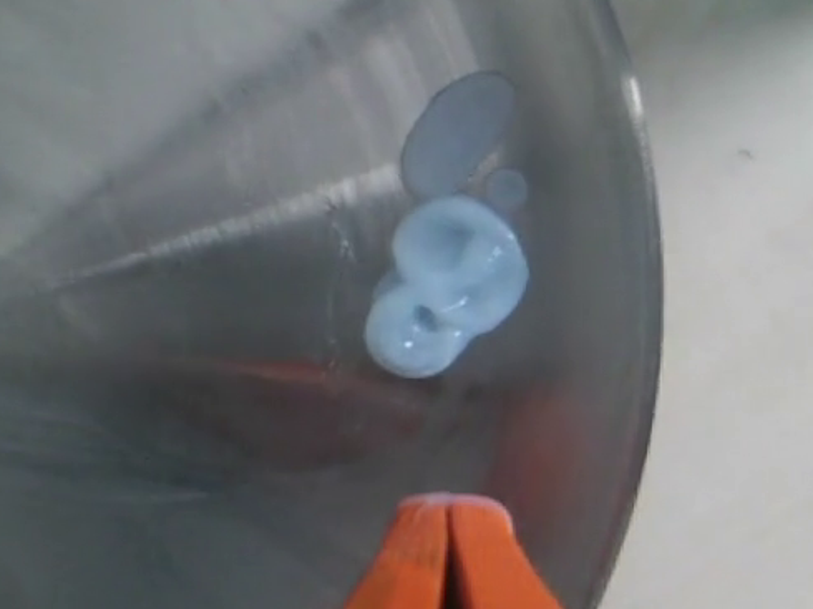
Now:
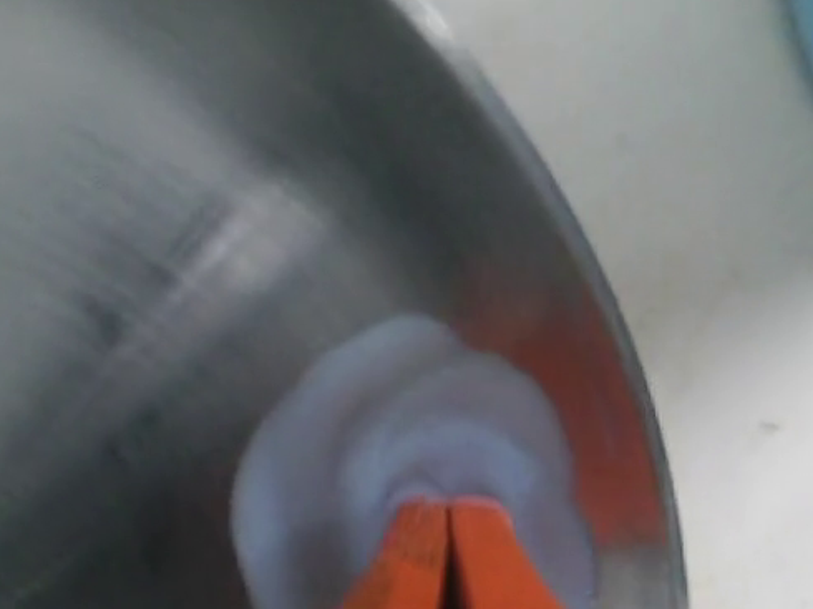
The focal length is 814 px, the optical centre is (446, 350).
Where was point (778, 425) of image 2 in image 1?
[756, 157]
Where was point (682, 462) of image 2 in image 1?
[670, 177]
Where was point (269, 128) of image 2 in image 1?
out of view
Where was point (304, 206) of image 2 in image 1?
out of view
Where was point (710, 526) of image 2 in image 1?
[694, 239]
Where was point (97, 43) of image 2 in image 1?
out of view
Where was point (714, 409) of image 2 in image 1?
[699, 134]
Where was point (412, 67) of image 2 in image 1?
out of view
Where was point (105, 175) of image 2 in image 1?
out of view
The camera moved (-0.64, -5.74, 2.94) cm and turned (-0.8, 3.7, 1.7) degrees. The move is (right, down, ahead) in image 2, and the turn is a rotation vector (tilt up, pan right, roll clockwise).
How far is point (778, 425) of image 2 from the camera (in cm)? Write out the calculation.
In image 1: (756, 157)
Lens distortion: small
Without the rotation = (756, 157) rotated by (0.8, -3.7, -1.7) degrees = (692, 141)
Shift in y = 141 − 425 = -284 px
Pixels from centre = 141 − 350 = -209 px
Depth = (focal length × move down − pixels from centre × move ahead) / shift = (814 × (-5.74) − (-209) × 2.94) / (-284) = (-4672.36 − (-614.46)) / (-284) = -4057.9 / (-284) = 14.3 cm
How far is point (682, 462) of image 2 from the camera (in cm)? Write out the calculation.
In image 1: (670, 177)
Lens distortion: small
Without the rotation = (670, 177) rotated by (0.8, -3.7, -1.7) degrees = (610, 162)
Shift in y = 162 − 462 = -300 px
Pixels from centre = 162 − 350 = -188 px
Depth = (focal length × move down − pixels from centre × move ahead) / shift = (814 × (-5.74) − (-188) × 2.94) / (-300) = (-4672.36 − (-552.72)) / (-300) = -4119.64 / (-300) = 13.7 cm
